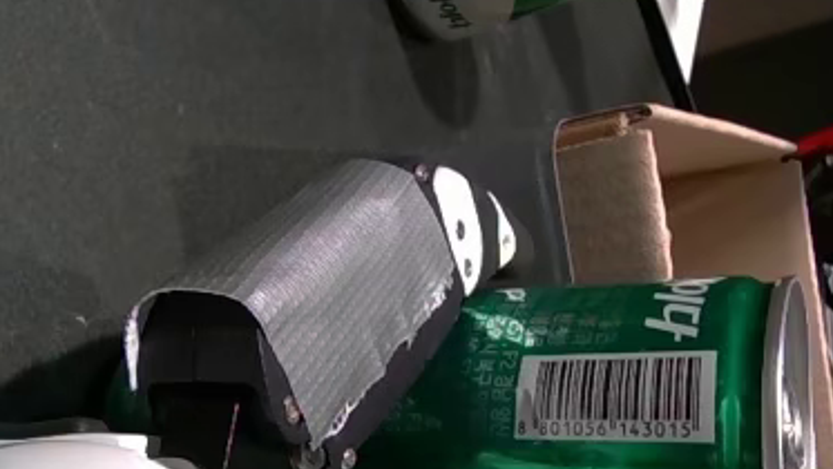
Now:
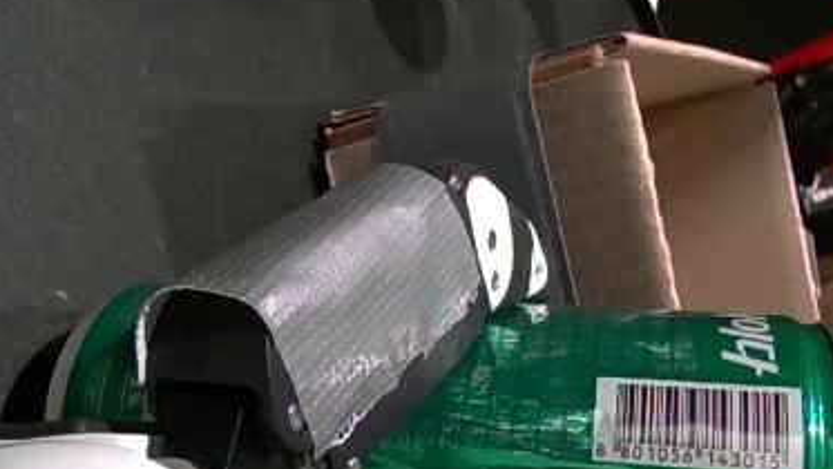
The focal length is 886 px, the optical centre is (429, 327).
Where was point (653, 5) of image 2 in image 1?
[686, 79]
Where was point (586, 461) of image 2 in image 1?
moved
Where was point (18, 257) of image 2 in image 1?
[42, 280]
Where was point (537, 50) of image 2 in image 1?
[564, 115]
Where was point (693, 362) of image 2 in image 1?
moved
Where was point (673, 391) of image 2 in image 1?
moved
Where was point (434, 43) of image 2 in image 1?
[466, 101]
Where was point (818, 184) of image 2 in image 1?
out of view
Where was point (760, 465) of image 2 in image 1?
moved
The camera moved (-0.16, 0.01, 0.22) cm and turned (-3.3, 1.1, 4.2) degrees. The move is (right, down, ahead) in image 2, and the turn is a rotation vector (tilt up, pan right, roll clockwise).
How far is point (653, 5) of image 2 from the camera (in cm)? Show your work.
Match in image 1: (686, 79)
Lens distortion: small
Without the rotation = (686, 79) rotated by (3.3, -1.1, -4.2) degrees = (651, 7)
Shift in x = 651 - 653 = -2 px, too small to triangulate
Depth by eye: about 57.6 cm
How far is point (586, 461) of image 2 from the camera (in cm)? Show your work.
Match in image 1: it moved, so can't triangulate
Depth by eye: about 13.3 cm
